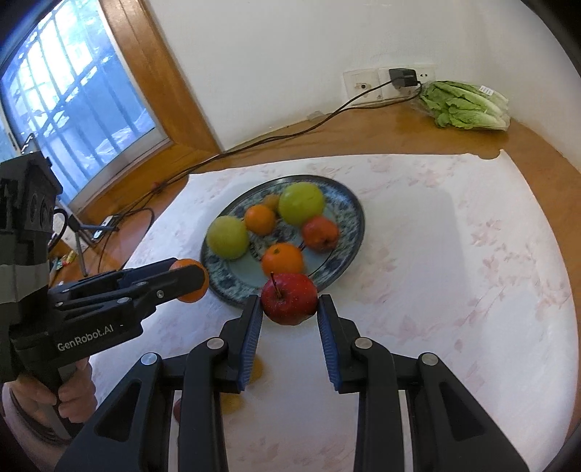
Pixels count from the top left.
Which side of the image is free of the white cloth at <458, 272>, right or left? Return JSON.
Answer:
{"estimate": "left"}
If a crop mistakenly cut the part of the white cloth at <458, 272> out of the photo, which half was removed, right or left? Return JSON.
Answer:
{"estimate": "right"}
